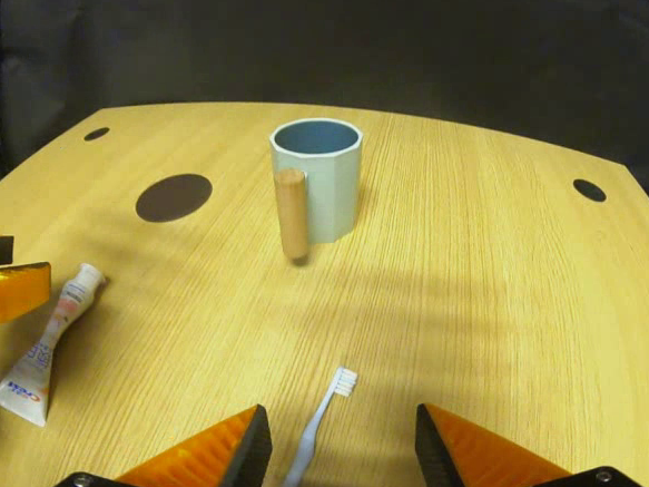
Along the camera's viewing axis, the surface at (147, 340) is 25.7 cm out.
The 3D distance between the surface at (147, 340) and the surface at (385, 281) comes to 21.3 cm.
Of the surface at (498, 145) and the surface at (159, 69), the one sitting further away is the surface at (159, 69).
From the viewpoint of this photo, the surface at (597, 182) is 43.5 cm away.
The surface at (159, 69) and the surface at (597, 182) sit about 83.5 cm from each other.
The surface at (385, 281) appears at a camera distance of 30.8 cm.
